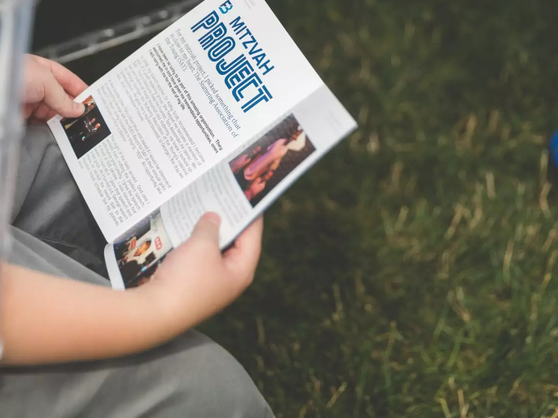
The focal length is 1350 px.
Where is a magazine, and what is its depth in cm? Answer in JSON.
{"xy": [197, 130], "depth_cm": 104.7}
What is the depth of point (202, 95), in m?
1.049
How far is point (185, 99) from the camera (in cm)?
105.9
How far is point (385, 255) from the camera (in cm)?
150.6
